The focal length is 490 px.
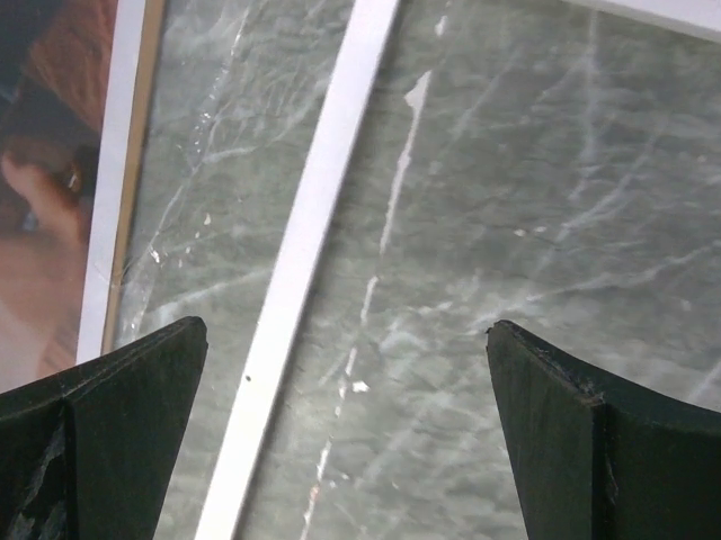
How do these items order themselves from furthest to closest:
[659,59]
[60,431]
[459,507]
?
[459,507] → [659,59] → [60,431]

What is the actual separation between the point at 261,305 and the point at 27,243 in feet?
0.485

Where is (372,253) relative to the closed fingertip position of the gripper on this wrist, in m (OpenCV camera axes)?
(0.011, -0.027, 0.120)

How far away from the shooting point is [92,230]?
0.934 feet

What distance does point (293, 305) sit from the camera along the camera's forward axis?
0.872 feet

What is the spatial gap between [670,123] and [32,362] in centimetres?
38.5

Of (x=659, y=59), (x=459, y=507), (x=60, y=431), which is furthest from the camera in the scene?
(x=459, y=507)

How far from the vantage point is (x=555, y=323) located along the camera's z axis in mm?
260

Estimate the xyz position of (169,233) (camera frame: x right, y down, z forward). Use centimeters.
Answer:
(-11.0, -2.1, 28.3)

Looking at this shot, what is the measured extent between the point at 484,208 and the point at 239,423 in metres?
0.180

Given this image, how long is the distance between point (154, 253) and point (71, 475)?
0.716ft

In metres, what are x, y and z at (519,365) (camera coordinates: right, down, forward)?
(0.039, 0.023, 0.118)

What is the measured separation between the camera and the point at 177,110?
0.277 meters

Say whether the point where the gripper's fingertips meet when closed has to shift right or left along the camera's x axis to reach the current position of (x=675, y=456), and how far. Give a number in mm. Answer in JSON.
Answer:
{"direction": "right", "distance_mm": 43}

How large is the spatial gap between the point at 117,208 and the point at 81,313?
6.7 cm

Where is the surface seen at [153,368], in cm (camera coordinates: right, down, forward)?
(-4.8, 2.3, 11.4)

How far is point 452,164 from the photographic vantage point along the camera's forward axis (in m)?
0.261

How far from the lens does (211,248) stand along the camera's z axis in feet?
0.921

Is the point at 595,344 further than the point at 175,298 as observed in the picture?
No

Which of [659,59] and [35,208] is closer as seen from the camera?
[659,59]

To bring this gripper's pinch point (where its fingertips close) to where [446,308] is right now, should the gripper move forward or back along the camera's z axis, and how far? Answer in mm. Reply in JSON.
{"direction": "forward", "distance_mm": 118}

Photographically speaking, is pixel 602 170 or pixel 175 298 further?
pixel 175 298

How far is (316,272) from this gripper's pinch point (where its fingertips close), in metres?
0.127

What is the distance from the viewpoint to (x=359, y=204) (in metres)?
0.268

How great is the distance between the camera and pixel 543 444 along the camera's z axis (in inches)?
4.04

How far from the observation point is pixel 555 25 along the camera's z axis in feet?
0.817

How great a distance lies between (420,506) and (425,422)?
1.95 inches
